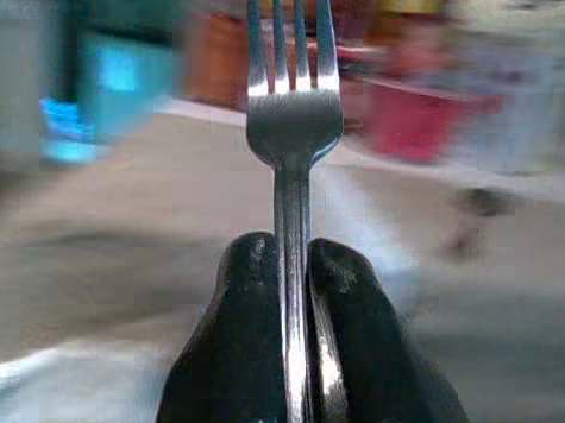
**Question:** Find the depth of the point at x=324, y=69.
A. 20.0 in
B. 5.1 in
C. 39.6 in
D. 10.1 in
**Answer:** B. 5.1 in

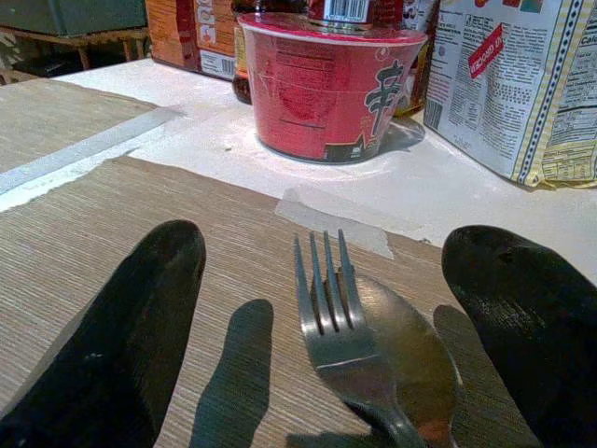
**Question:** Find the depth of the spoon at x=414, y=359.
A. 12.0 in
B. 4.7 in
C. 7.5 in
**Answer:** B. 4.7 in

